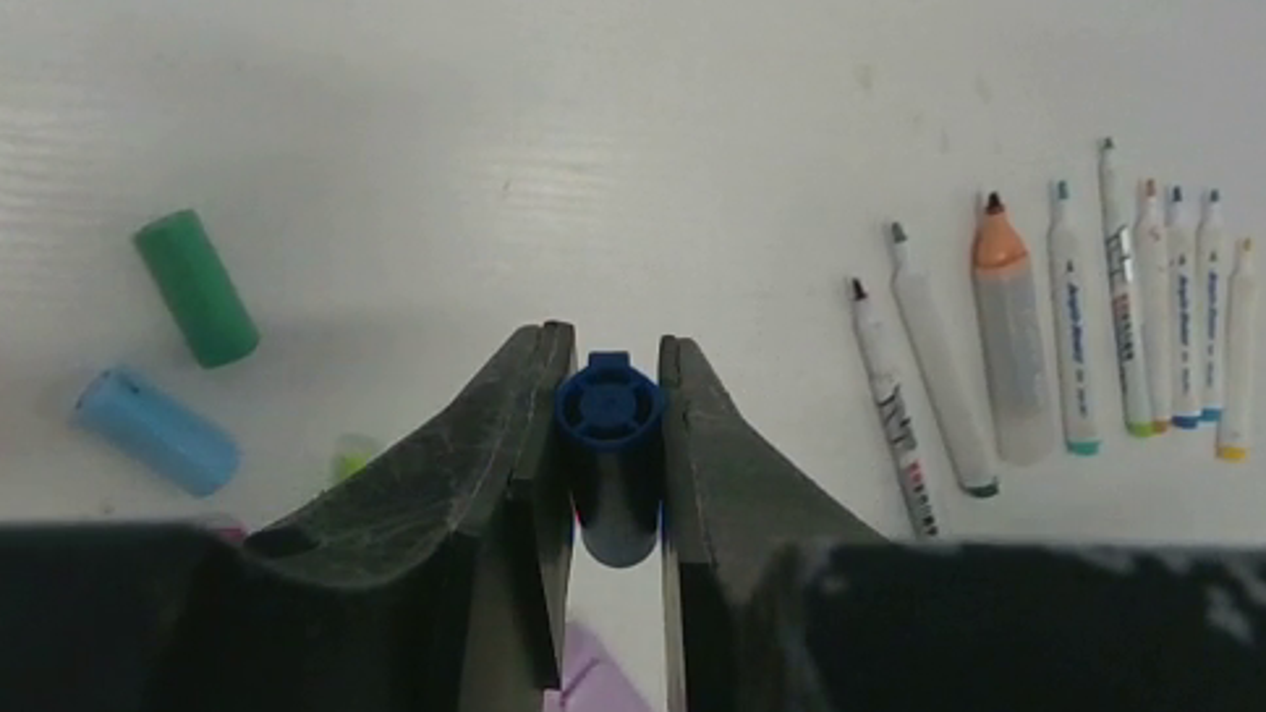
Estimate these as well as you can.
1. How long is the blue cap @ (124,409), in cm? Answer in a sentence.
Based on the photo, the length of the blue cap @ (124,409) is estimated at 3.2 cm.
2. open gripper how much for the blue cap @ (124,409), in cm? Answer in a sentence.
The blue cap @ (124,409) is roughly 1.2 cm across.
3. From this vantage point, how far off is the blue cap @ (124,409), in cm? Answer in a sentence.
The camera is separated from the blue cap @ (124,409) by 19.1 cm.
